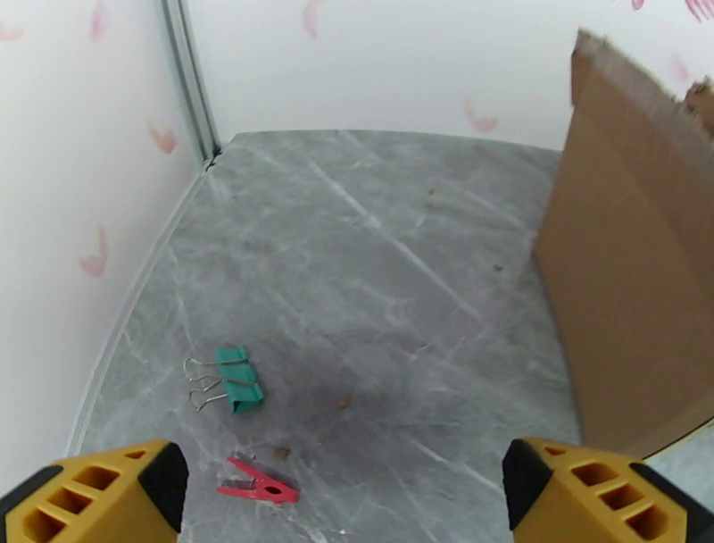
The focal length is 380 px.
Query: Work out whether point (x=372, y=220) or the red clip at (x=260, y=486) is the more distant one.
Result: Point (x=372, y=220), it's more distant.
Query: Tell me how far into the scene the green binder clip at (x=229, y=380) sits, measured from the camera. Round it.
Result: Estimated at 10 inches.
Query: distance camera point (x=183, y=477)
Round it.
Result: 3 inches or so.
